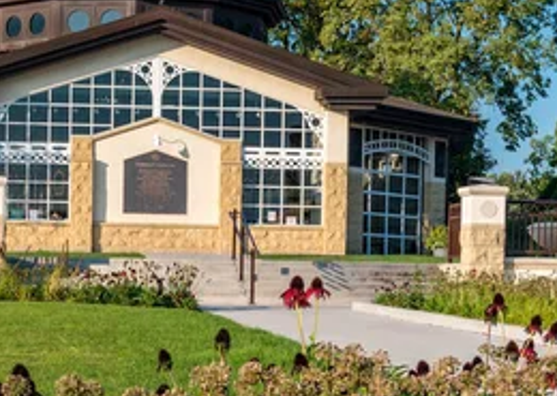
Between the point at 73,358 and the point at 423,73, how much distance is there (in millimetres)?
31074

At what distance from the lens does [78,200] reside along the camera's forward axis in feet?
93.6

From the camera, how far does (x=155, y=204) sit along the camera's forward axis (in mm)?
29151

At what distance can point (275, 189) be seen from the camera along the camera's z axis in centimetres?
2977

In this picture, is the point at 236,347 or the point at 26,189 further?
the point at 26,189

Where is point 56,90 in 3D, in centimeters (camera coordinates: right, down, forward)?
(-550, -266, 2891)

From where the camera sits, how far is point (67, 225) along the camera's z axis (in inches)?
1124

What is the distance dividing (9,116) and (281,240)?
7.45m

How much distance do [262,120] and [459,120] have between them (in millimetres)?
6410

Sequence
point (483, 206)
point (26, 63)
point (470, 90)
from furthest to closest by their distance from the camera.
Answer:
point (470, 90) → point (26, 63) → point (483, 206)

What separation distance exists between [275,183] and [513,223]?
7.24 meters

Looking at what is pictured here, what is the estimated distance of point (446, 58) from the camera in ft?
128

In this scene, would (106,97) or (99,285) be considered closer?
(99,285)

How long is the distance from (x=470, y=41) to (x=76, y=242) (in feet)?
56.7

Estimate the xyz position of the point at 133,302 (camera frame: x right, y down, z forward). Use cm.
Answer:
(-226, 164, 1818)

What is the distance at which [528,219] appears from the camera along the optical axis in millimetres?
24775

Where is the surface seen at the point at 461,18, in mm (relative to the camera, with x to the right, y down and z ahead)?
(6184, -6093, 40613)

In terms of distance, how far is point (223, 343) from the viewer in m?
4.48

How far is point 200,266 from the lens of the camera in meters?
23.9

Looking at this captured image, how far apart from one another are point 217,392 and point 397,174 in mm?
28855

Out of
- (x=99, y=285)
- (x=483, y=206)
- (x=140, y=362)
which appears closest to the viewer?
(x=140, y=362)

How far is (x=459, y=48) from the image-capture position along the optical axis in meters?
39.0

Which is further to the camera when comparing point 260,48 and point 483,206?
point 260,48
